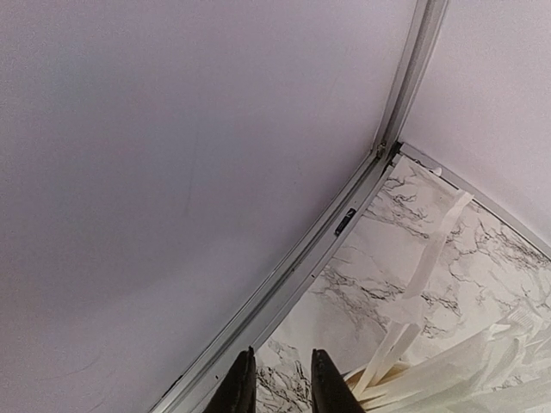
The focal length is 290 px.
Q1. Based on this photo, what's the distance between the surface at [464, 221] and the surface at [290, 138] in mm? Roughly is fine. Number only.
A1. 296

Q2. Along the viewing direction, how far away is the surface at [450, 337] in mm? Roughly is fine. Number only.
A2. 278

Q3. Has the surface at [84, 204] got more than 60 millimetres of space between it and the camera?
A3. Yes.

